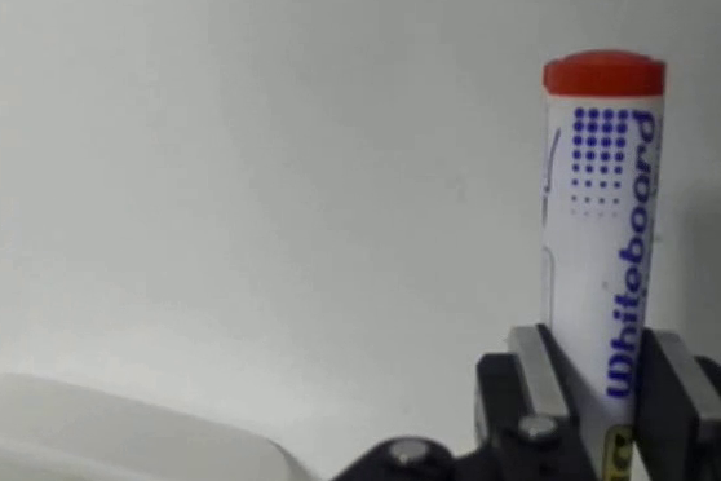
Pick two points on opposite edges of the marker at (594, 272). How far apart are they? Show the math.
Real span ≈ 1.8 cm
Edges: (542, 271), (648, 274)
Apparent span = √((648 - 542)² + (274 - 271)²) = 106 px
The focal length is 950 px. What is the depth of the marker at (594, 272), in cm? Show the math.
Depth = focal length × real span / apparent span = 950 × 1.8 / 106 = 16.1 cm
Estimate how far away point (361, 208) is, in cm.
22.2
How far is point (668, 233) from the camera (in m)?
0.225
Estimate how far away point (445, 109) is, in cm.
21.5
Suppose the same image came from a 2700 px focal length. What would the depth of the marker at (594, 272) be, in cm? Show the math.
Depth = focal length × real span / apparent span = 2700 × 1.8 / 106 = 45.8 cm
